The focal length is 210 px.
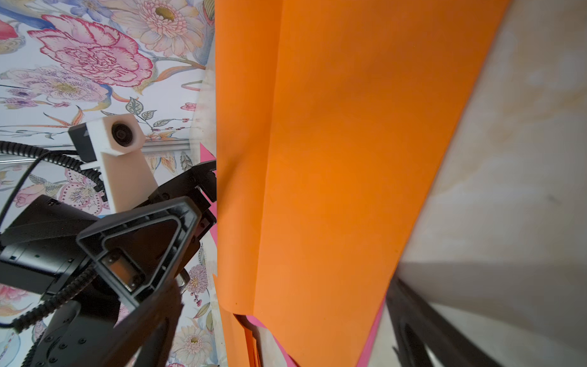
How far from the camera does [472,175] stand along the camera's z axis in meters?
0.07

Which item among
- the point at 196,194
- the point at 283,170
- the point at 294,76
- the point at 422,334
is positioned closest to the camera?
the point at 422,334

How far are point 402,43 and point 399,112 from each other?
2.3 cm

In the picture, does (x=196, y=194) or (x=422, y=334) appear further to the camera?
(x=196, y=194)

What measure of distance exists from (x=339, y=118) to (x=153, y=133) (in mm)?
699

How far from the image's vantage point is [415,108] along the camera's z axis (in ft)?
0.26

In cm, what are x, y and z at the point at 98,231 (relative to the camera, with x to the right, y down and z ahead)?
(-12.5, 2.8, 13.0)

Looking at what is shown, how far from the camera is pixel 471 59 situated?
0.215ft

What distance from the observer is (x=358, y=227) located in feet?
0.36

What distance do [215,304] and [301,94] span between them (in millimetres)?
677

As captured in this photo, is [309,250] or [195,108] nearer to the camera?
[309,250]

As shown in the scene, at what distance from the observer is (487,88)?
0.06 metres

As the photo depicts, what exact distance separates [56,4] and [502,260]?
41.5cm

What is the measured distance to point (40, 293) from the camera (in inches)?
6.92

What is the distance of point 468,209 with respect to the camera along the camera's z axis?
73 millimetres

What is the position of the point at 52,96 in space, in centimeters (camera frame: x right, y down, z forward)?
(-44.6, -14.9, 36.2)

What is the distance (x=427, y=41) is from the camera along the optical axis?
7.3cm

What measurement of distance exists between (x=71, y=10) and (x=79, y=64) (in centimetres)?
10.9

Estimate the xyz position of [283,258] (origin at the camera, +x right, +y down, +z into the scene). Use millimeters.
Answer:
(-9, 56, 175)

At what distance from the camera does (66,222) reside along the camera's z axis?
18.4 centimetres

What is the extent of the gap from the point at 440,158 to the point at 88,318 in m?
0.30

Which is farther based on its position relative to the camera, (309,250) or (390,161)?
(309,250)

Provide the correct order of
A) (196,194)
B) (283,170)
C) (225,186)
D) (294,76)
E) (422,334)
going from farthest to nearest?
1. (196,194)
2. (225,186)
3. (283,170)
4. (294,76)
5. (422,334)
